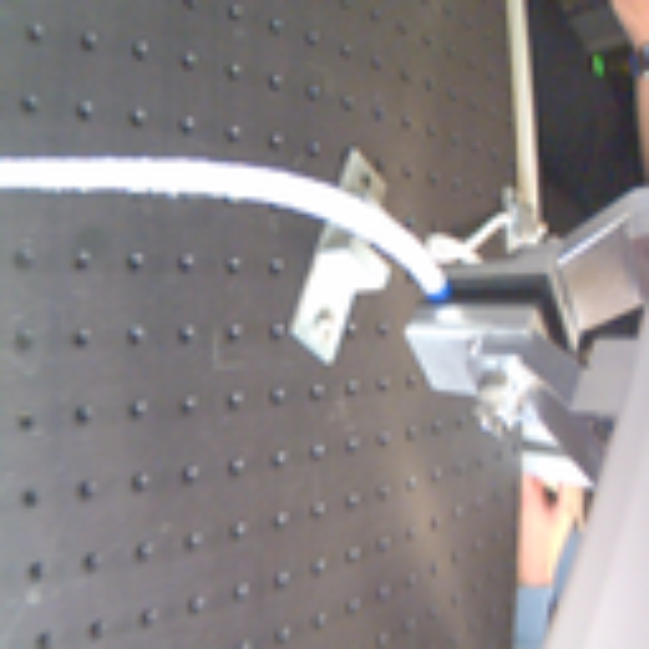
the surface at [215, 494] depth value (millimeters) = 243
the surface at [215, 494] to the surface at [403, 129] dist (millimeters) = 194
z offset the surface at [403, 129] from the surface at [164, 580] (millimeters) = 91
the surface at [545, 595] camera range (millimeters) = 613
depth of the surface at [438, 98] (millimeters) = 339
